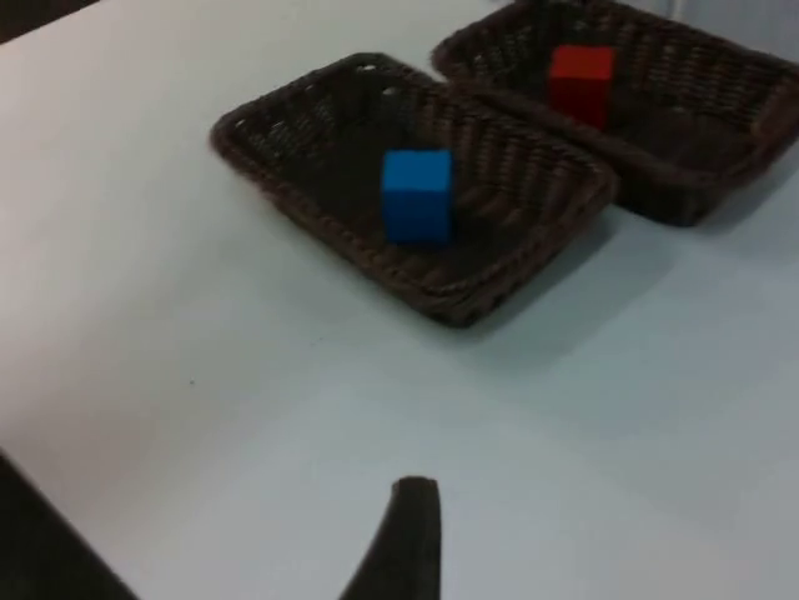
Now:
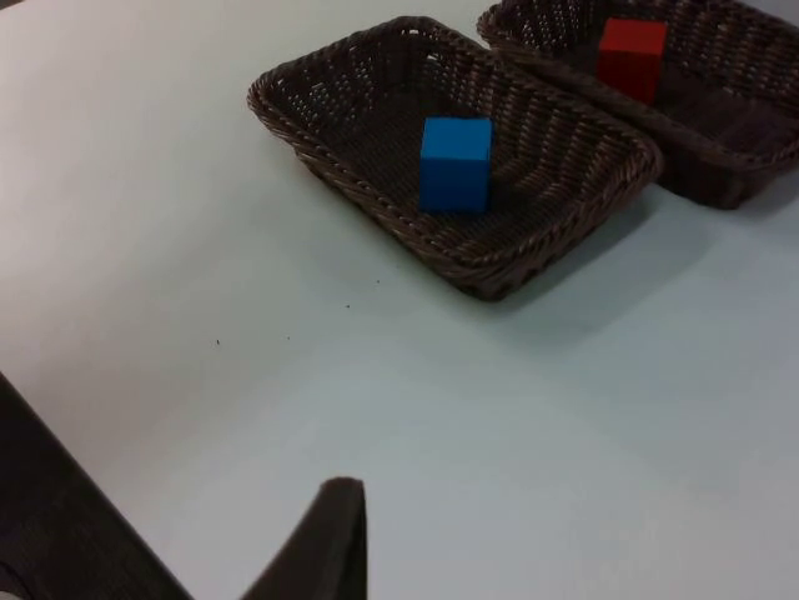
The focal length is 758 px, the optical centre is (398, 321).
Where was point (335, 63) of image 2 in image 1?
[294, 101]
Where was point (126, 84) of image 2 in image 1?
[86, 132]
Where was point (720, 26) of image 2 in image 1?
[666, 48]
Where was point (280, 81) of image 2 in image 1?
[240, 122]
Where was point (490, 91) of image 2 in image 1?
[446, 123]
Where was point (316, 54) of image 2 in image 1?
[275, 93]
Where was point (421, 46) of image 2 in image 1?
[377, 82]
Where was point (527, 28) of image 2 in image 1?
[479, 59]
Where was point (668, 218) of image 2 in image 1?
[629, 237]
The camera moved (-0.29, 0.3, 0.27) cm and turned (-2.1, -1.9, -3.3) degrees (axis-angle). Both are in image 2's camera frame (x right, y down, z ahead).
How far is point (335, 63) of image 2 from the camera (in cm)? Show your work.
Match in image 1: (294, 101)
Lens distortion: small
Without the rotation = (294, 101) rotated by (2.1, 1.9, 3.3) degrees = (332, 66)
Disparity in x = 332 - 335 = -3 px, too small to triangulate
Estimated depth ≈ 64.2 cm
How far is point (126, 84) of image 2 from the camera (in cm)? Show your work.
Match in image 1: (86, 132)
Lens distortion: small
Without the rotation = (86, 132) rotated by (2.1, 1.9, 3.3) degrees = (124, 88)
Disparity in y = 88 - 84 = 4 px, too small to triangulate
Estimated depth ≈ 74.0 cm
